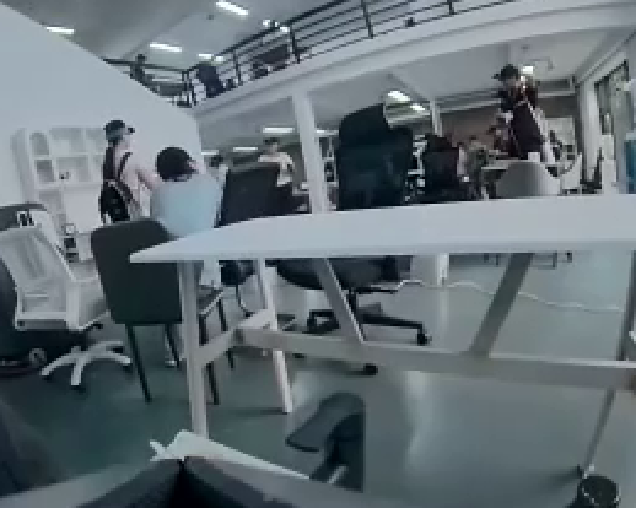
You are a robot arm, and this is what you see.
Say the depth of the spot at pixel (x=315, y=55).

approximately 18.2 ft

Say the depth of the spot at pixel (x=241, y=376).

approximately 5.4 ft

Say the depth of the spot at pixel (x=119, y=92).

approximately 12.4 ft

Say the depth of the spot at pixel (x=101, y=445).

approximately 3.6 ft

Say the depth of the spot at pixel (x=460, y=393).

approximately 4.6 ft

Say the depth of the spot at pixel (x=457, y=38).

approximately 16.0 ft

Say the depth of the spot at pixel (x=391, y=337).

approximately 6.3 ft

